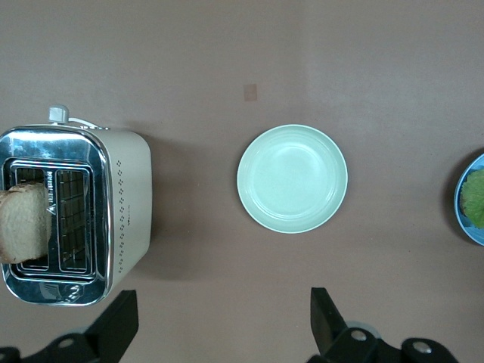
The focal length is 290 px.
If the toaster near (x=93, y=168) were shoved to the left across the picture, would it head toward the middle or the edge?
The edge
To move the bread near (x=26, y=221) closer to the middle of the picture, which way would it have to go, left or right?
Right
